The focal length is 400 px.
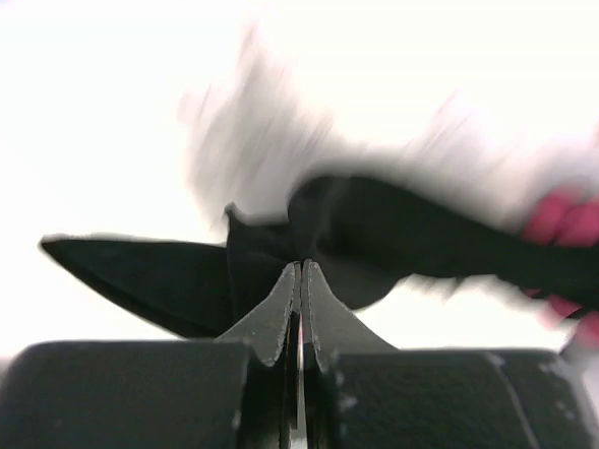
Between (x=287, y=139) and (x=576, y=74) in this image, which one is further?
(x=576, y=74)

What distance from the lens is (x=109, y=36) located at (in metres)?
0.407

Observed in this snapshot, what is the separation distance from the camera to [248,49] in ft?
1.504

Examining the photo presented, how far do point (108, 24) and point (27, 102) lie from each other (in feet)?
0.365

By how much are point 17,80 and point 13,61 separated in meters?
0.018

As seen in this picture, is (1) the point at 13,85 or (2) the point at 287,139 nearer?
(1) the point at 13,85

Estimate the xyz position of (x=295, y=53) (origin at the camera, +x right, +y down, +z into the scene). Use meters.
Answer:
(-0.005, -0.207, 0.479)

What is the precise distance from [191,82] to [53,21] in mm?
139

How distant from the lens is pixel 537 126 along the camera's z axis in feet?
2.111

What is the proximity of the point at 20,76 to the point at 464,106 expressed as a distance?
1.813 ft

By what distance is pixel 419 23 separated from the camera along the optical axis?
1.744 feet

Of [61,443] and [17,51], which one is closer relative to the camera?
[61,443]

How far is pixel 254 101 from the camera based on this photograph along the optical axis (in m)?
0.472

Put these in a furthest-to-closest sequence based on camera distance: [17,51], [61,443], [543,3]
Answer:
[543,3] → [17,51] → [61,443]

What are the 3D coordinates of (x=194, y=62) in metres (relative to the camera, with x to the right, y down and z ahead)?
(-0.116, -0.180, 0.441)

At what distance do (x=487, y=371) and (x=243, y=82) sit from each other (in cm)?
47.3

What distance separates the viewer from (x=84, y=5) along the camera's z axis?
0.394 m

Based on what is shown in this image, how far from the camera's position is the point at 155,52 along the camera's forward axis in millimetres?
425

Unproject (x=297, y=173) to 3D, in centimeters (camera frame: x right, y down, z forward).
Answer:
(-0.2, -6.5, 50.8)

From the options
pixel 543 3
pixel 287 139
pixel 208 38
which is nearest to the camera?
pixel 208 38

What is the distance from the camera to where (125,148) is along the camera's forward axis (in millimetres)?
432

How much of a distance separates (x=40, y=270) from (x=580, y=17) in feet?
2.813

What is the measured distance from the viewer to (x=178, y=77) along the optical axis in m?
0.437
